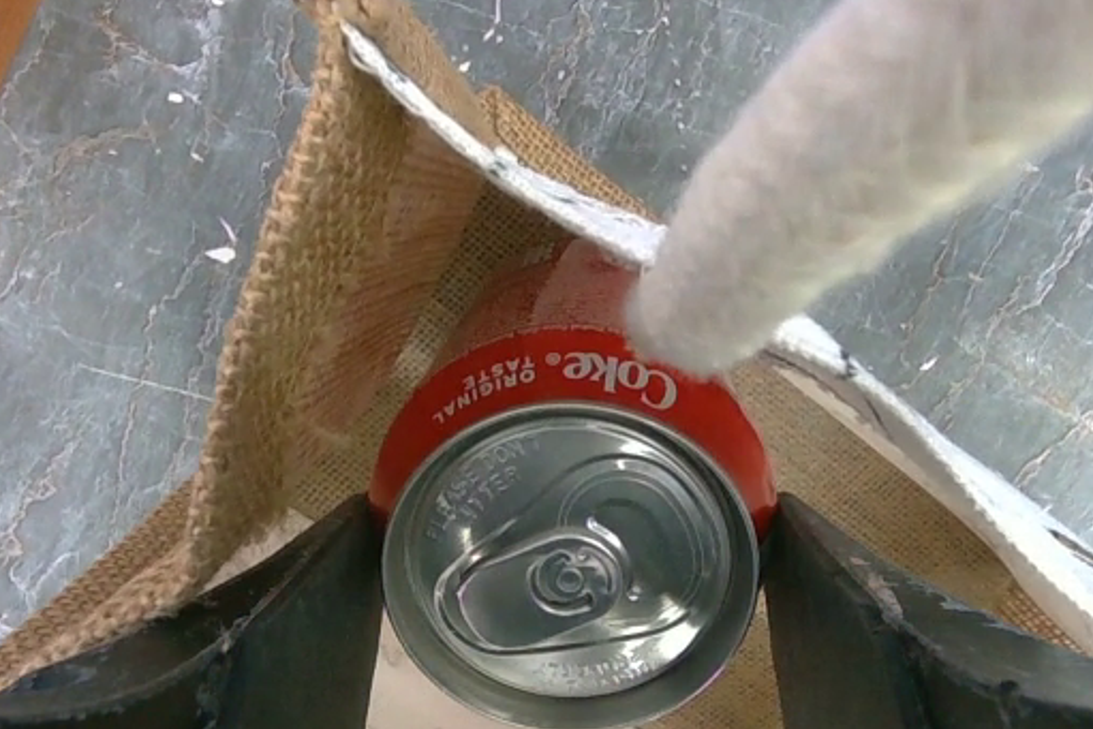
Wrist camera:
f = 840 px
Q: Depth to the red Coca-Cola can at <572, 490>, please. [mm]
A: 118 mm.
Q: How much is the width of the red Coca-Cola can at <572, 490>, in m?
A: 0.060 m.
